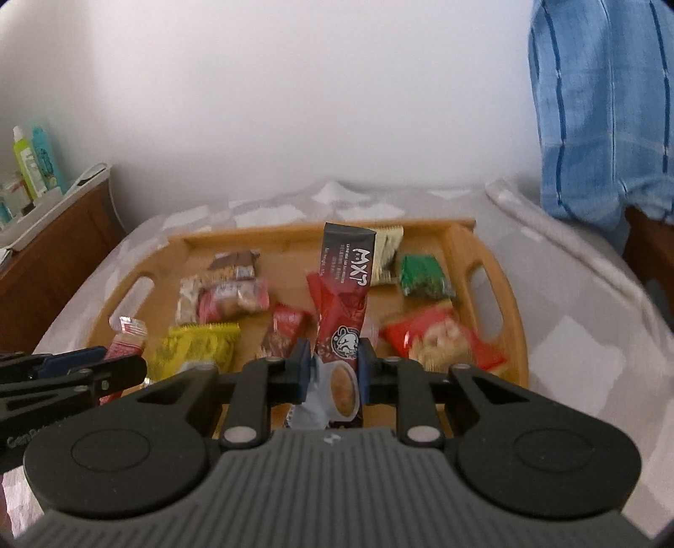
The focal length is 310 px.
Query: How far is the red snack bag at x=442, y=342 from where the picture was taken? Report lengths in cm.
Result: It's about 16.9 centimeters away.
Query: From the camera, how far is the grey-and-white checked bedspread at x=581, y=345? Report lengths in cm.
Result: The camera is 20.0 centimeters from the grey-and-white checked bedspread at x=581, y=345.
Query: Along the viewing direction, how far away is the green packet at x=423, y=276? Report lengths in cm.
Result: The camera is 25.0 centimeters from the green packet at x=423, y=276.
Query: Distance from camera: which is greater, the spot at x=81, y=177 or the spot at x=197, y=49?
Result: The spot at x=81, y=177 is deeper.
